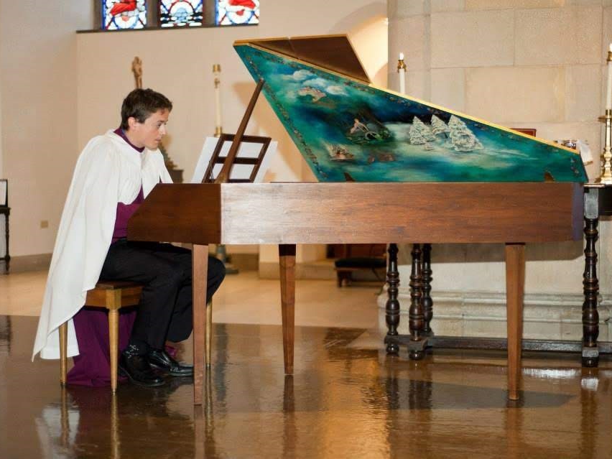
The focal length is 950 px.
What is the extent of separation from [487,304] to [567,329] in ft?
1.55

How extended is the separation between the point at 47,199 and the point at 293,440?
374 inches

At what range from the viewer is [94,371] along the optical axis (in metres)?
4.54

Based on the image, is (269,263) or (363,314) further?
(269,263)

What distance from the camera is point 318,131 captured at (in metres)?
4.54

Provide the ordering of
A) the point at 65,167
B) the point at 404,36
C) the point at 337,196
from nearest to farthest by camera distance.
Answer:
the point at 337,196 < the point at 404,36 < the point at 65,167

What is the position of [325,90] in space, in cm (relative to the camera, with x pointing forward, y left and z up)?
(418, -9, 61)

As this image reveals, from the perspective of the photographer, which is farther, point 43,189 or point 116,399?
point 43,189

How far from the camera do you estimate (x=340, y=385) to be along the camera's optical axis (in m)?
4.48

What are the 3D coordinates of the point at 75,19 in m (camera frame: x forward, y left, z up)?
(12.63, 3.06, 2.79)

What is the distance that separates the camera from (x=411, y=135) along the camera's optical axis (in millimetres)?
4285

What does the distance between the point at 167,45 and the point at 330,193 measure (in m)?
8.83

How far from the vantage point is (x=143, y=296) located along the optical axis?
4.44 meters

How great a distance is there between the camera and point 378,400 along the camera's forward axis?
4141mm

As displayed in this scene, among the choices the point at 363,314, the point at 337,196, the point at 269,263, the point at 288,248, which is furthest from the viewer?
the point at 269,263

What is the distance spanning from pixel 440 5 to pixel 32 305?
4.31 m

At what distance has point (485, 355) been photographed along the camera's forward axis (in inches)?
213

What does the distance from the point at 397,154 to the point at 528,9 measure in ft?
5.63

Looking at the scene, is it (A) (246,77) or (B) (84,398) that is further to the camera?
(A) (246,77)

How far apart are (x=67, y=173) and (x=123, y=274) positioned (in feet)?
28.1

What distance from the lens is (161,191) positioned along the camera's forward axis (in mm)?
3996

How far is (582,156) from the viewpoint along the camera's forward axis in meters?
5.24

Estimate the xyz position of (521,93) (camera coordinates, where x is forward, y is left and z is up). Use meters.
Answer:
(5.62, -1.27, 0.80)
